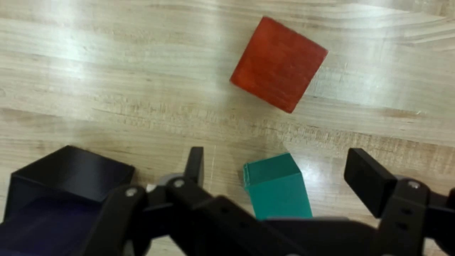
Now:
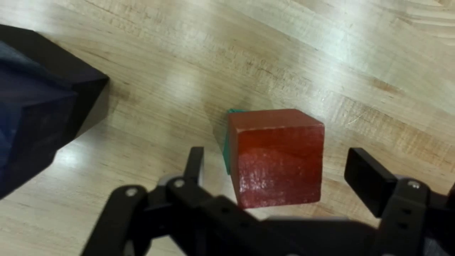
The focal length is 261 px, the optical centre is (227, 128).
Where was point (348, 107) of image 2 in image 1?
[365, 142]
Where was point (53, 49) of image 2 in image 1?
[84, 161]
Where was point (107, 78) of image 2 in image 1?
[133, 168]
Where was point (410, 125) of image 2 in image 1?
[442, 145]
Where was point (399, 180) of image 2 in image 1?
on the gripper
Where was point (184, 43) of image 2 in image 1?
[189, 123]
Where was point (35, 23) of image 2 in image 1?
[69, 138]
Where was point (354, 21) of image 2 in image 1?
[347, 60]
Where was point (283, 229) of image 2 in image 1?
on the gripper
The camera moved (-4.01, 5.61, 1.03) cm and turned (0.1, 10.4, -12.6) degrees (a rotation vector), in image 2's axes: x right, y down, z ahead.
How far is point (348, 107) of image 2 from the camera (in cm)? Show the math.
In image 1: (365, 142)
Lens distortion: small
Without the rotation = (365, 142) rotated by (-0.1, -10.4, 12.6) degrees = (304, 164)
Disparity in y = 164 - 107 = 57 px
Pixels from centre = 164 - 128 = 36 px
Depth = (focal length * move down - pixels from centre * move ahead) / disparity = (261 * 5.61 - 36 * 1.03) / 57 = (1464.21 - 37.08) / 57 = 1427.13 / 57 = 25.0 cm
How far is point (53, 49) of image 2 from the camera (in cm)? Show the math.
In image 1: (84, 161)
Lens distortion: small
Without the rotation = (84, 161) rotated by (-0.1, -10.4, 12.6) degrees = (10, 124)
Disparity in y = 124 - 49 = 75 px
Pixels from centre = 124 - 128 = -4 px
Depth = (focal length * move down - pixels from centre * move ahead) / disparity = (261 * 5.61 - (-4) * 1.03) / 75 = (1464.21 - (-4.12)) / 75 = 1468.33 / 75 = 19.6 cm
